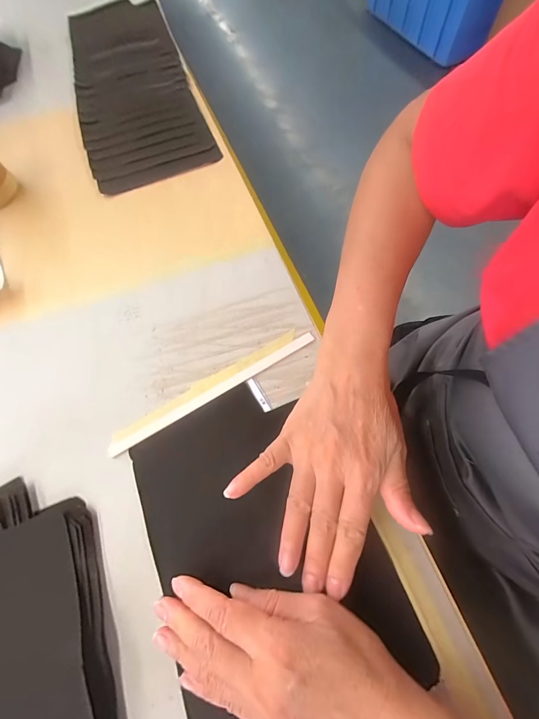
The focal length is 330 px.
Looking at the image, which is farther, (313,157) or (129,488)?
(313,157)

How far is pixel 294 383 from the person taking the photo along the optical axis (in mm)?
319

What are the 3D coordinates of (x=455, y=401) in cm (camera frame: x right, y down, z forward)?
(18.5, 4.2, 33.2)

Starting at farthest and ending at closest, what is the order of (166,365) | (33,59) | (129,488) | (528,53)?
(33,59) → (166,365) → (129,488) → (528,53)

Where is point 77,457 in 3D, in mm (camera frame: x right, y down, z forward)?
(-176, 90, 304)

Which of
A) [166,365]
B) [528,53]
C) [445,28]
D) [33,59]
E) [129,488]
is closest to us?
[528,53]

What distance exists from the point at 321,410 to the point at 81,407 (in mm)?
234

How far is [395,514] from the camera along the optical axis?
23.2 centimetres

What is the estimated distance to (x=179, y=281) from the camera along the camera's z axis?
377 millimetres

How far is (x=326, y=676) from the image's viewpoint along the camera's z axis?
0.192 metres

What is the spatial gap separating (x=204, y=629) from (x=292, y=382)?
0.642 ft

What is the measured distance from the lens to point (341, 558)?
0.234 metres

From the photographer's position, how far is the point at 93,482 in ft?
0.964

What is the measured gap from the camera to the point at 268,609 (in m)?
0.225

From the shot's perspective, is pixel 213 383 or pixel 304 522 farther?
pixel 213 383

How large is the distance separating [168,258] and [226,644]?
1.365 feet

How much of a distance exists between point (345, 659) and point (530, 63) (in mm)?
367

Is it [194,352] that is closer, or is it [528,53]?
[528,53]

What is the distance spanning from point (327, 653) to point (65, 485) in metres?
0.245

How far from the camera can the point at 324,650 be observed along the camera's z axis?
19.8 centimetres

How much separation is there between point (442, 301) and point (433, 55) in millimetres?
1474

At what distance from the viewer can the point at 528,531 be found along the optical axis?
287mm

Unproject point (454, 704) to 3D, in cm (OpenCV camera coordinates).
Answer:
(12.2, 22.7, 22.3)
